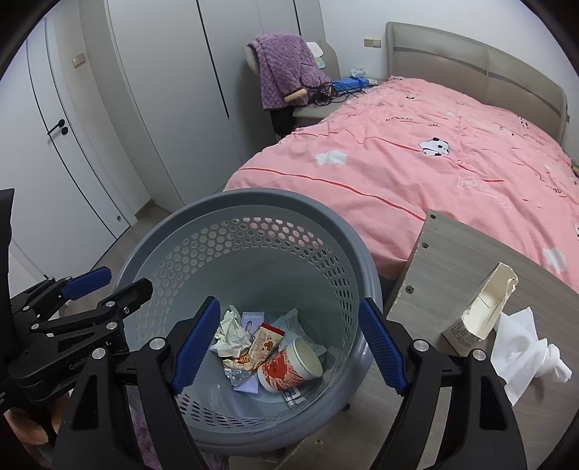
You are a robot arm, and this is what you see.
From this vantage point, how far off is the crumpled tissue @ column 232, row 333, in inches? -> 12.9
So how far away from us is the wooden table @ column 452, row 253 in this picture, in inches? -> 7.2
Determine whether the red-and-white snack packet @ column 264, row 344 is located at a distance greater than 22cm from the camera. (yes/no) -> Yes.
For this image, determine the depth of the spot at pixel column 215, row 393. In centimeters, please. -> 27.4
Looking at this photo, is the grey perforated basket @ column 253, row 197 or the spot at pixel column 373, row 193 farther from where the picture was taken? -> spot at pixel column 373, row 193
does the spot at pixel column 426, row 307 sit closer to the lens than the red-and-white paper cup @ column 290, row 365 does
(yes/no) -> Yes.
